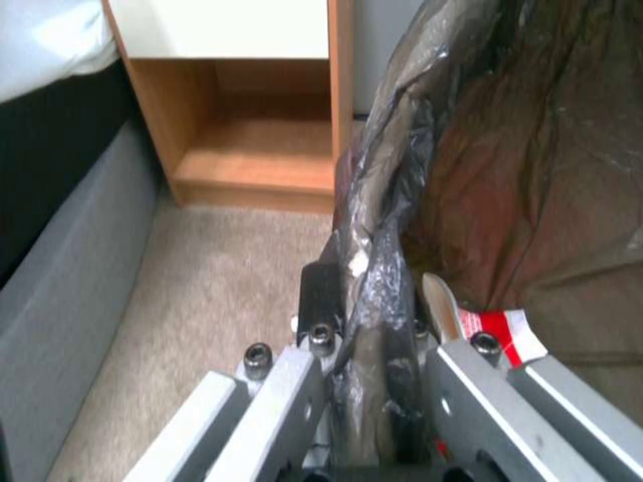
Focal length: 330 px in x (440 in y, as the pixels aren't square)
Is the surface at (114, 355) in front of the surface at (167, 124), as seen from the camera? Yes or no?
yes
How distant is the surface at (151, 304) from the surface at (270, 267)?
Around 9.7 in.
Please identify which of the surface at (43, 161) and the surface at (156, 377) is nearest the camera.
The nearer one is the surface at (43, 161).
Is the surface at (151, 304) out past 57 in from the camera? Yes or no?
no
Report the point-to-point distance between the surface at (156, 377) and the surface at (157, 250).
Around 9.6 in.
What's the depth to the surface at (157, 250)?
29.1 in from the camera.
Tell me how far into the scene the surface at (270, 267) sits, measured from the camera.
I'd estimate 27.8 in.
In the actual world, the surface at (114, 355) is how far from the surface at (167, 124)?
About 15.0 in, straight-line.
